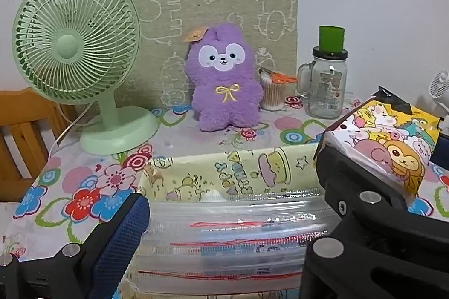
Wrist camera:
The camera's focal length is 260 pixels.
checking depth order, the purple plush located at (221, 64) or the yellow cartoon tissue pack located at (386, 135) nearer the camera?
Closer: the yellow cartoon tissue pack
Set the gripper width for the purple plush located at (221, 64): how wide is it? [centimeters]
I'd put it at 12.0 centimeters.
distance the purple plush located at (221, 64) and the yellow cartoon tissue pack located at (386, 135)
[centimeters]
They're about 40.9 centimeters apart.
